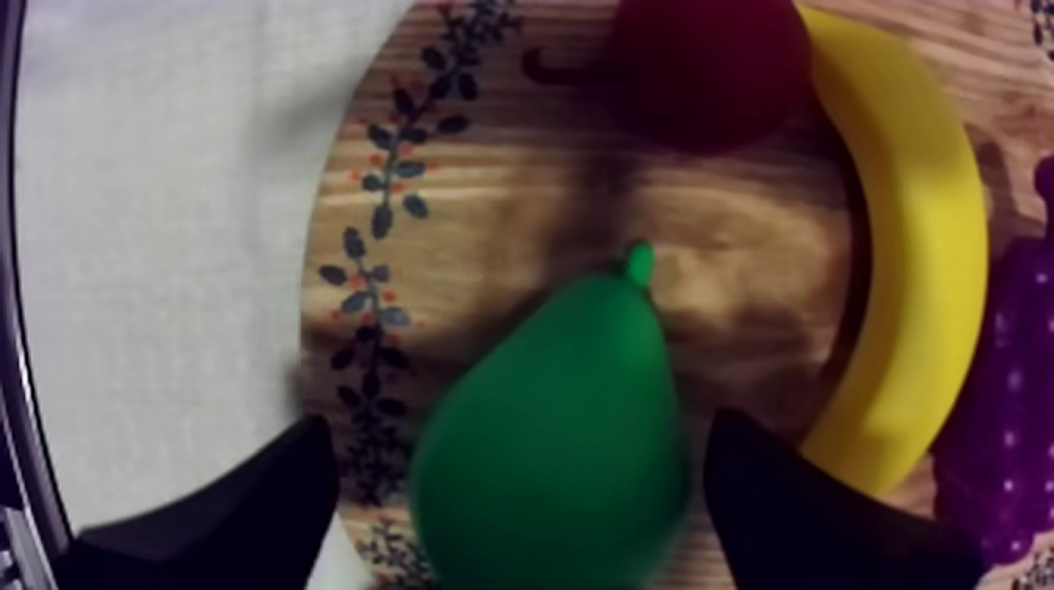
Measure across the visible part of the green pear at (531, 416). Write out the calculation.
True span ≈ 5.1 cm
Opposite edges: (430, 416), (681, 416)
Span in pixels = 681 - 430 = 251 px
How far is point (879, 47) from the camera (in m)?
0.125
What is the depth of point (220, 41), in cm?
15.2
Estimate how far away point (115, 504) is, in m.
0.177
